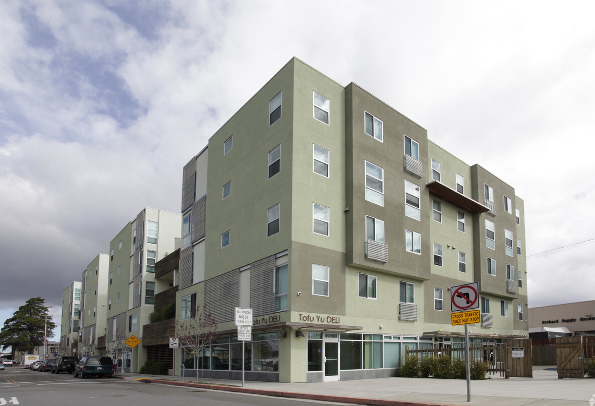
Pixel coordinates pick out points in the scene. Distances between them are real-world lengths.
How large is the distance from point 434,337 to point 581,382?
1290cm

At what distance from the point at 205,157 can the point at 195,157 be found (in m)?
1.96

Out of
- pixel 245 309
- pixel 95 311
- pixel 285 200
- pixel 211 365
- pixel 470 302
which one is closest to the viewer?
pixel 470 302

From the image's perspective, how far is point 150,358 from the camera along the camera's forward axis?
4207 cm

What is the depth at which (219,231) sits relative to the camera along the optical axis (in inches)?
1209

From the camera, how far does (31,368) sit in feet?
226

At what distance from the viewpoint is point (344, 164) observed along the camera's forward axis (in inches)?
1052

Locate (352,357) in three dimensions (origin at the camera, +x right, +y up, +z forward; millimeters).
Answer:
(2638, -7460, 24706)

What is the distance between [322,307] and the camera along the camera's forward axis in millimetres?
23759

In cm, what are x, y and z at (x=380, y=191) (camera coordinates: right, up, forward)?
(452, 60, 2774)

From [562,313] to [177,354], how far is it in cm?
4792

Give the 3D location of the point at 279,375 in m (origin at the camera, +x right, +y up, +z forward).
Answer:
(-0.79, -7.62, 22.69)

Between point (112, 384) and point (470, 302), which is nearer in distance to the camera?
point (470, 302)

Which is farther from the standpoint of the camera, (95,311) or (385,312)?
(95,311)

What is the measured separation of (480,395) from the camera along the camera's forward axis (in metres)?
13.7

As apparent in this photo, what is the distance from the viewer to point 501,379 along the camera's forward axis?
22.0 m

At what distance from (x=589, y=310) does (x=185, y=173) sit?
48.0m

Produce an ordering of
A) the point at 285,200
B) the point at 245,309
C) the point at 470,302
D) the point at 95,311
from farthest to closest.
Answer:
the point at 95,311, the point at 285,200, the point at 245,309, the point at 470,302

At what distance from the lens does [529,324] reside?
216 ft

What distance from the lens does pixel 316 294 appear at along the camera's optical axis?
23732 millimetres

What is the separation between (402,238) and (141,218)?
1180 inches

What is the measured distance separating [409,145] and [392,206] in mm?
4885

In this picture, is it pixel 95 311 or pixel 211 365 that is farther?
pixel 95 311
